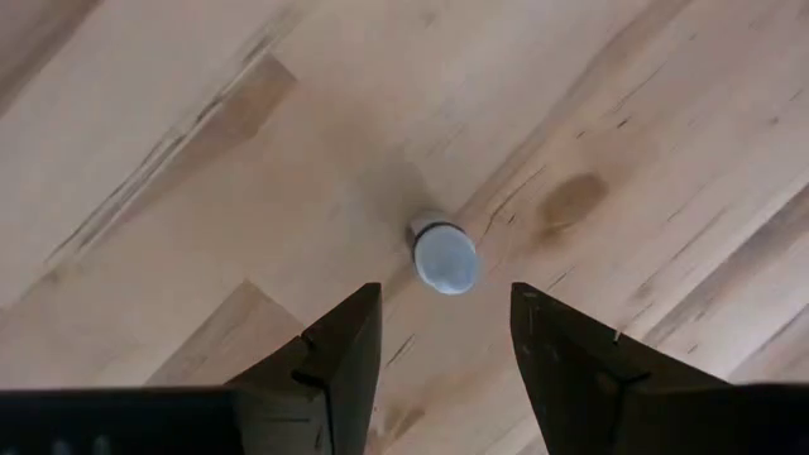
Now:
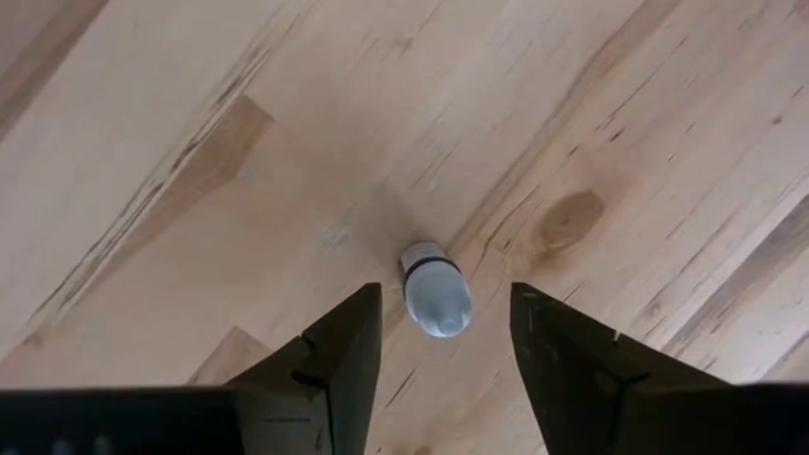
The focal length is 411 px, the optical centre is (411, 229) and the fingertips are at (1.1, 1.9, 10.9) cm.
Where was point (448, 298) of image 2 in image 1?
[456, 258]
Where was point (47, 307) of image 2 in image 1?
[66, 247]
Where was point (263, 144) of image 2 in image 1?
[285, 104]
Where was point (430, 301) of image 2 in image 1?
[439, 260]
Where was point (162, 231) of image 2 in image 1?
[181, 184]
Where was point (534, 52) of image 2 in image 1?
[548, 39]
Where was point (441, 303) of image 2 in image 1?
[450, 262]
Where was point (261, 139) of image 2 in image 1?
[283, 99]
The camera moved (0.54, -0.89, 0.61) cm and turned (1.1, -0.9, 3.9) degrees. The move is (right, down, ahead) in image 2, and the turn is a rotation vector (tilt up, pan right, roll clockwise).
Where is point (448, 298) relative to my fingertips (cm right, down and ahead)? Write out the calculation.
Same point in image 1: (456, 258)
Lens distortion: small
Corrected for the turn = (456, 258) rotated by (-1.1, 0.9, -3.9) degrees = (465, 263)
Disparity in y = 263 - 298 = -35 px
Pixels from centre = 263 - 229 = 34 px
Depth = (focal length * move down - pixels from centre * move ahead) / disparity = (411 * (-0.89) - 34 * 0.61) / (-35) = (-365.79 - 20.74) / (-35) = -386.53 / (-35) = 11.0 cm
Right of the camera = (x - centre x) * depth / focal length = (448 - 411) * 11.0 / 411 = 1.0 cm
Down from the camera = (y - centre y) * depth / focal length = (298 - 229) * 11.0 / 411 = 1.8 cm
Offset = (right, down, depth) - fingertips = (1.0, 1.8, 11.0) - (1.1, 1.9, 10.9) = (-0.1, -0.1, 0.1) cm
Between the fingers? yes
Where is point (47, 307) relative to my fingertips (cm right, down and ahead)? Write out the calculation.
Same point in image 1: (66, 247)
Lens distortion: small
Corrected for the turn = (66, 247) rotated by (-1.1, 0.9, -3.9) degrees = (79, 278)
Disparity in x = 79 - 47 = 32 px
Pixels from centre = 79 - 411 = -332 px
Depth = (focal length * move right - pixels from centre * move ahead) / disparity = (411 * 0.54 - (-332) * 0.61) / 32 = (221.94 - (-202.52)) / 32 = 424.46 / 32 = 13.3 cm
Right of the camera ≈ -12.0 cm
Down from the camera ≈ 2.6 cm
Offset = (right, down, depth) - fingertips = (-12.0, 2.6, 13.3) - (1.1, 1.9, 10.9) = (-13.1, 0.7, 2.4) cm
Between the fingers? no
